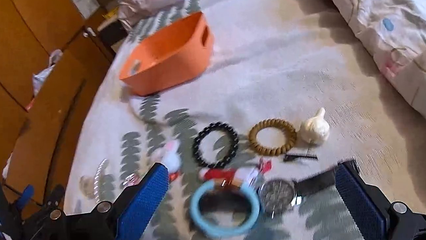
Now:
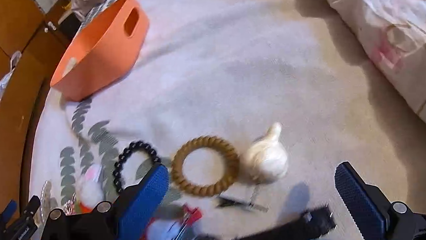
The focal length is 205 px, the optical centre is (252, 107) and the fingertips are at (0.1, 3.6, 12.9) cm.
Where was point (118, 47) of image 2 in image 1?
[196, 55]
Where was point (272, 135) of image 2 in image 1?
[320, 113]
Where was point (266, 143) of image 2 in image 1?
[317, 117]
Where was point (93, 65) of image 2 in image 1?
[170, 67]
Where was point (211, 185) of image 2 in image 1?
[279, 147]
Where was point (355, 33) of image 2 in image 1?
[371, 56]
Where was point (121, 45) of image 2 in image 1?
[198, 53]
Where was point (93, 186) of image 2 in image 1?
[172, 155]
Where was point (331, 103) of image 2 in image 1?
[355, 99]
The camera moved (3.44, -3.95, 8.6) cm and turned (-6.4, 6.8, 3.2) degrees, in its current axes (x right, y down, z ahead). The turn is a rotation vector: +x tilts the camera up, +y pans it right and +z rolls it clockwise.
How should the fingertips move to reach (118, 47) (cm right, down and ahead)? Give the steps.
Match in image 1: (196, 55)
Lens distortion: too large to triangulate
Depth ≈ 21.1 cm
Right of the camera ≈ -17.0 cm
Down from the camera ≈ -7.6 cm
From the fingertips = (right, down, depth) - fingertips = (-17.0, -7.6, 21.1) - (0.1, 3.6, 12.9) = (-17.1, -11.2, 8.2) cm
Between the fingers? no
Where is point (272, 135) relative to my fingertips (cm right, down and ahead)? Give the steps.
Match in image 1: (320, 113)
Lens distortion: small
Corrected for the turn = (320, 113) rotated by (6.4, -6.8, -3.2) degrees = (294, 87)
Parallax in y = 87 - 135 = -48 px
Pixels from centre = 87 - 107 = -20 px
Depth = (focal length · move down - pixels from centre · move ahead) / parallax = (205 · (-3.95) - (-20) · 8.6) / (-48) = (-809.75 - (-172)) / (-48) = -637.75 / (-48) = 13.3 cm
Right of the camera = (x - centre x) · depth / focal length = (272 - 252) · 13.3 / 205 = 1.3 cm
Down from the camera = (y - centre y) · depth / focal length = (135 - 107) · 13.3 / 205 = 1.8 cm
From the fingertips = (right, down, depth) - fingertips = (1.3, 1.8, 13.3) - (0.1, 3.6, 12.9) = (1.2, -1.8, 0.4) cm
Between the fingers? maybe
